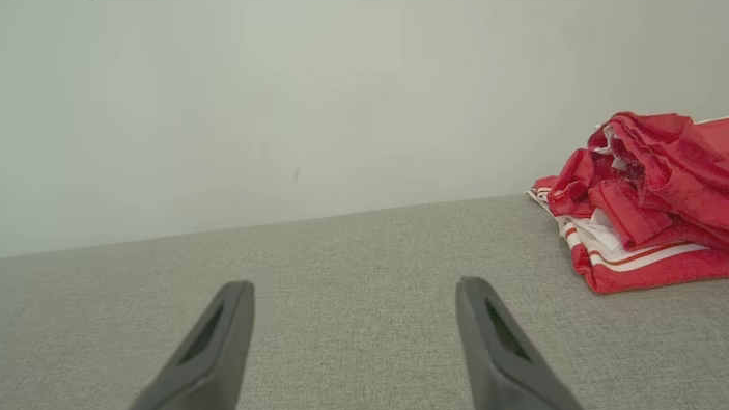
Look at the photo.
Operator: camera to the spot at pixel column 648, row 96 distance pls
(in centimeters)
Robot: Roughly 61.9 centimeters.
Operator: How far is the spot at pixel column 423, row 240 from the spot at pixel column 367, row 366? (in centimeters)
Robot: Roughly 16.0 centimeters.
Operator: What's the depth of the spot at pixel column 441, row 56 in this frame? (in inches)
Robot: The spot at pixel column 441, row 56 sits about 24.4 inches away.
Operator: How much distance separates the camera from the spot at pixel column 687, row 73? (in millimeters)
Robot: It's roughly 608 millimeters from the lens.
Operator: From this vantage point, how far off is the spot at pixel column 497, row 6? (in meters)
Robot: Roughly 0.600 meters from the viewpoint.
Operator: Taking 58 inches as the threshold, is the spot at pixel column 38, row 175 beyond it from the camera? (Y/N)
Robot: N
